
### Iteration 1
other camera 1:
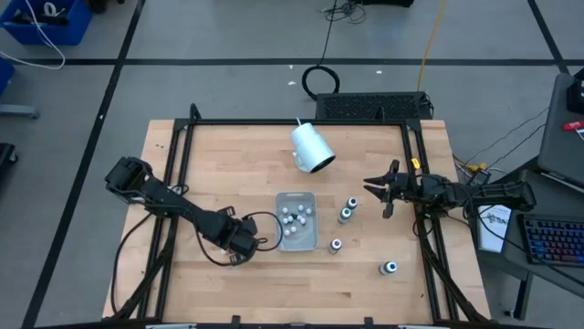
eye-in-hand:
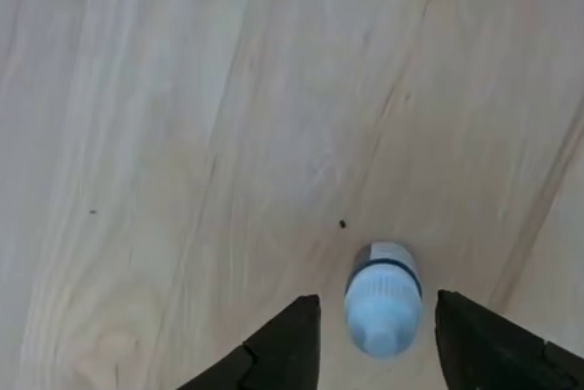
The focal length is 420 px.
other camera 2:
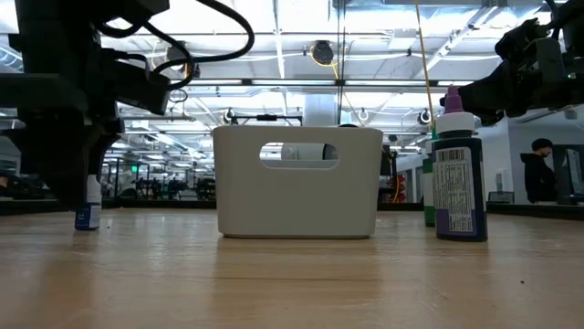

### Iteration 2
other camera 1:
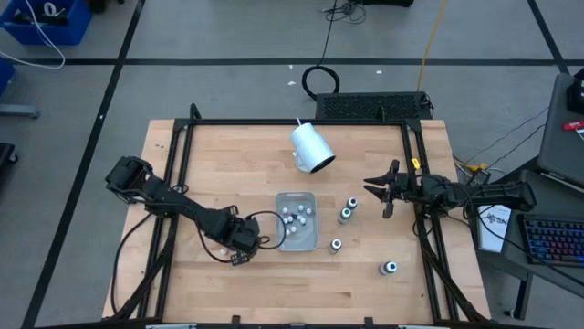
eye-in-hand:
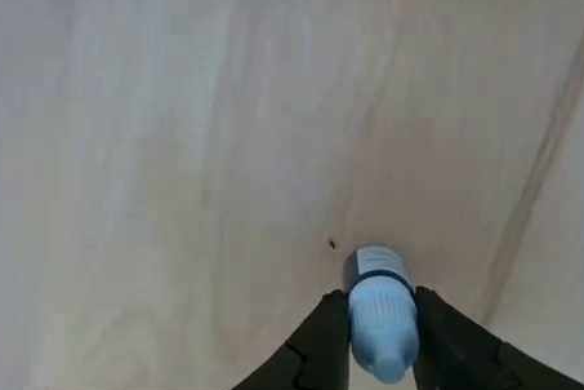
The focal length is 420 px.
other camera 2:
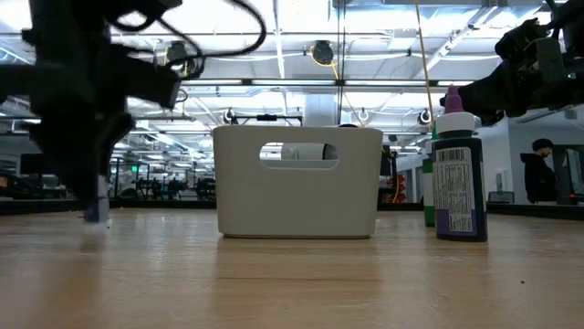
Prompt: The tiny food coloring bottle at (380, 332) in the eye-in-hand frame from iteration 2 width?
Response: I'd estimate 0.6 inches.

